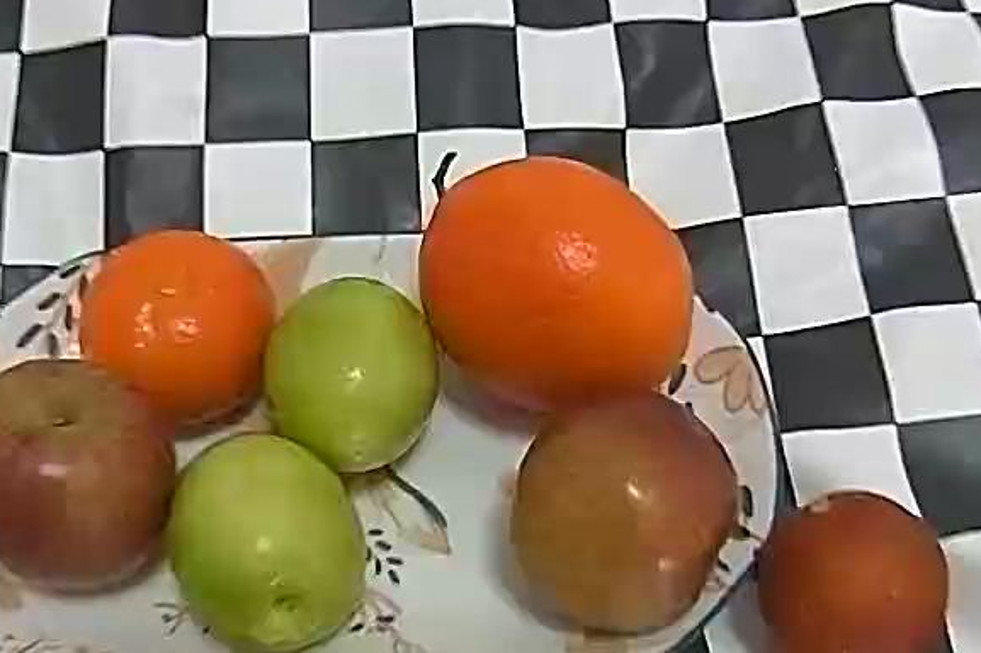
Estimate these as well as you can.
### A curtain drawn across the picture starting from the right side would cover which first, the reddish-brown apple at <621, 511> or the dark reddish-brown round fruit at <852, 589>?
the dark reddish-brown round fruit

### To drag the red-green apple at <65, 492> away from the centre of the photo, which way should it be pulled, left or right?
left

### If this picture were rotated 180 degrees, would the green fruit at <351, 373> end up to the left or right of the reddish-brown apple at <621, 511>?
right

### Suppose the camera faces due south. Is the red-green apple at <65, 492> on the west or east side of the green fruit at <351, 373>?
east

